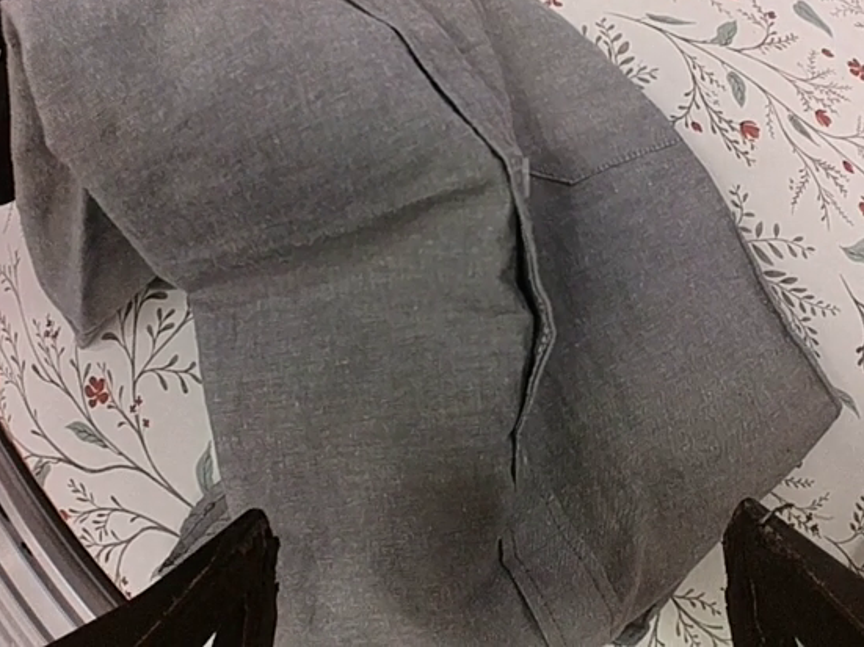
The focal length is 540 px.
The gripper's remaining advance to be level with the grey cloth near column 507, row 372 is 59 millimetres.
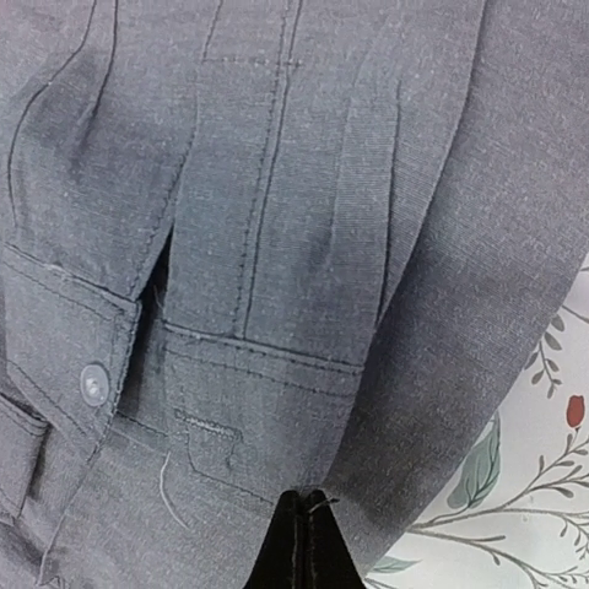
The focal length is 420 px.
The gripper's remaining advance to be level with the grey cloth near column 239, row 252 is 28 millimetres.
